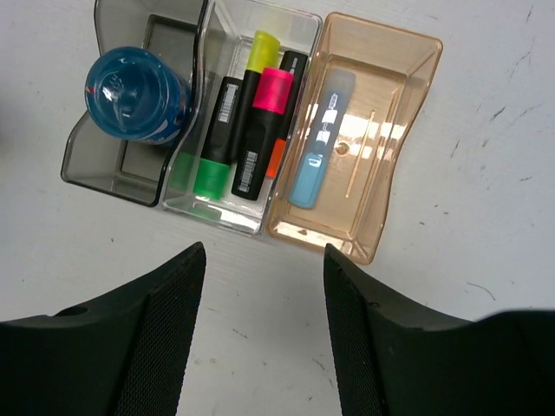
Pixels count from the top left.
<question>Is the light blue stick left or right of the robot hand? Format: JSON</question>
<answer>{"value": "right"}</answer>
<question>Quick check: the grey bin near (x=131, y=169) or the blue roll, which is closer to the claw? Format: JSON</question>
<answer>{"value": "blue roll"}</answer>
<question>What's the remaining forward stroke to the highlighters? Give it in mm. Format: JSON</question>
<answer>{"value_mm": 133}</answer>
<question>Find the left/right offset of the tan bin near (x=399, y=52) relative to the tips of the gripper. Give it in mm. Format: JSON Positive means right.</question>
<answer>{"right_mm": 96}</answer>
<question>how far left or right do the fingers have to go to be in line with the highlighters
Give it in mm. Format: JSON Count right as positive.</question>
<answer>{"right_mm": -15}</answer>
